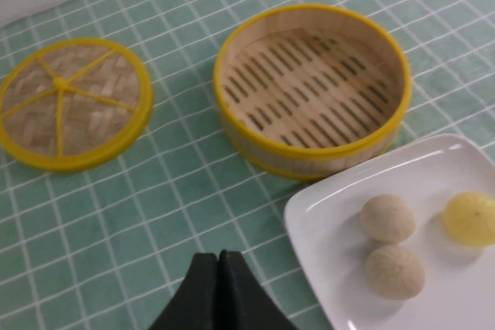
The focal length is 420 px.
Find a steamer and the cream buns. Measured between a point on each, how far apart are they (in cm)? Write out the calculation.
Steamer: at (311, 158), depth ~ 44.4 cm
Cream buns: at (387, 217), depth ~ 41.9 cm
Difference across the image ~ 9.1 cm
Depth difference = 44.4 - 41.9 = 2.5 cm
Total distance = sqrt(difference across the image**2 + depth difference**2) = sqrt(9.1**2 + 2.5**2) = 9.4 cm
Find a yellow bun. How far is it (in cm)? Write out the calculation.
Position in the image: (469, 218)
Opposite edges: (466, 192), (466, 246)
Span in the image = 246 - 192 = 54 px
Physical span ~ 5.3 cm
Distance from the camera = focal length * physical span / span in the image = 420 * 5.3 / 54 = 41.2 cm
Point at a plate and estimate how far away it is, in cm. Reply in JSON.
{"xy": [341, 196], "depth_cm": 46.7}
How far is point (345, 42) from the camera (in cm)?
53.9
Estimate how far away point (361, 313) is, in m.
0.41
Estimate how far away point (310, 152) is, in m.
0.44
